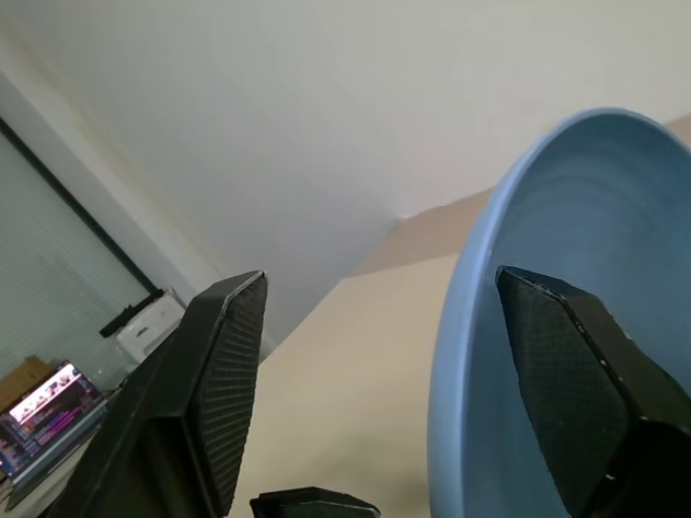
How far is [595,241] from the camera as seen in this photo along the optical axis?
0.489 feet

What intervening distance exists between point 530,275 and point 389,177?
774 mm

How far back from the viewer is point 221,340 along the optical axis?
0.069 meters

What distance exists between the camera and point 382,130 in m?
0.789

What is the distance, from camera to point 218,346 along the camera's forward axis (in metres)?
0.067

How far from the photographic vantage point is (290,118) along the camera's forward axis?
34.80 inches

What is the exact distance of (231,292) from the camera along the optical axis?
78mm

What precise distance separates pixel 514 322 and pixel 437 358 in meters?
0.019

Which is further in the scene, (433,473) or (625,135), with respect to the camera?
(625,135)

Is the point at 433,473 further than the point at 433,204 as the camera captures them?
No

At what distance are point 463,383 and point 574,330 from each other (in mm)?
21

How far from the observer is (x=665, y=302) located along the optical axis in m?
0.159

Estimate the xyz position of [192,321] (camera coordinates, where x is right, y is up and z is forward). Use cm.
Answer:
(-2.5, -1.0, 7.1)

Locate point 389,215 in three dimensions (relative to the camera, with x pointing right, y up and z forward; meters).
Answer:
(0.092, 0.092, 0.905)

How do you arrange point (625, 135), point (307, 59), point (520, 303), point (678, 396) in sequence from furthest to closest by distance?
1. point (307, 59)
2. point (625, 135)
3. point (520, 303)
4. point (678, 396)

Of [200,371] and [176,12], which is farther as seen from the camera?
[176,12]

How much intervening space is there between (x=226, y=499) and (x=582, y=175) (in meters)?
0.137

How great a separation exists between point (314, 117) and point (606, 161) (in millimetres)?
764

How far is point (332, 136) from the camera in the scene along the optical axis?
2.805 ft

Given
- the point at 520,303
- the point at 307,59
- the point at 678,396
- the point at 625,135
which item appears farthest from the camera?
the point at 307,59

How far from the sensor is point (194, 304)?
7.5 cm

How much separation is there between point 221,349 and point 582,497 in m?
0.061

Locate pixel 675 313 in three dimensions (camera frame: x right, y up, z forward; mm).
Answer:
(122, -20, 159)
